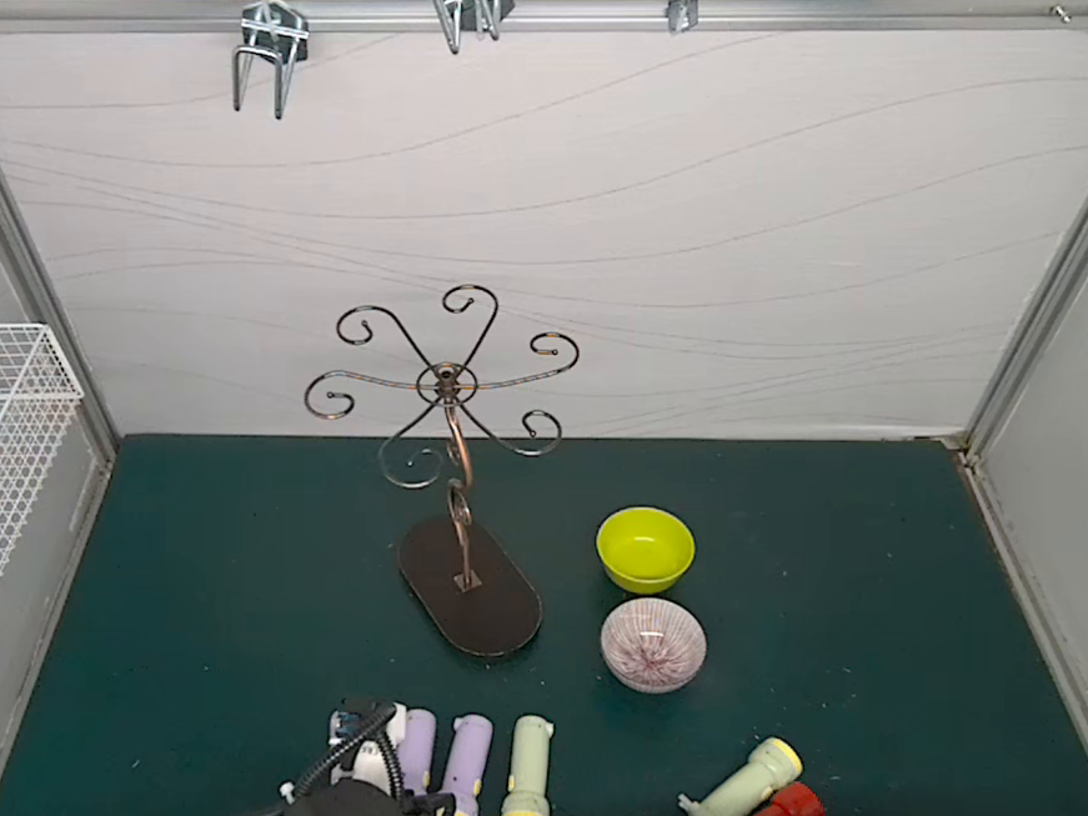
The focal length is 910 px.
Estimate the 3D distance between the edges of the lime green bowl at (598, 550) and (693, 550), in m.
0.12
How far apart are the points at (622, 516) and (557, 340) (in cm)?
29.7
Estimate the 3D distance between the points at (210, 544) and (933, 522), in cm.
91.0
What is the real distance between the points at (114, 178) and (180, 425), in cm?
34.7
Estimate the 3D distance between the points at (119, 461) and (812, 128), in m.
0.94
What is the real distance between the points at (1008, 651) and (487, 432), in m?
0.69
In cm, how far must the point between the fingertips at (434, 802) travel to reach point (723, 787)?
31.0
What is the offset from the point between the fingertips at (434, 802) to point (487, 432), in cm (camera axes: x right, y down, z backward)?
4.3, -31.0, -4.8
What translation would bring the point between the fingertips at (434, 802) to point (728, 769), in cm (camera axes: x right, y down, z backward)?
28.5, 1.8, -17.2
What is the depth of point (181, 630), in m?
1.04
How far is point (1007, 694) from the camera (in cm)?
100.0
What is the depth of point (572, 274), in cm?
106.0
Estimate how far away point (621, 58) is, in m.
0.89
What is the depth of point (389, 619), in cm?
107.1
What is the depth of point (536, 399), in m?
0.83
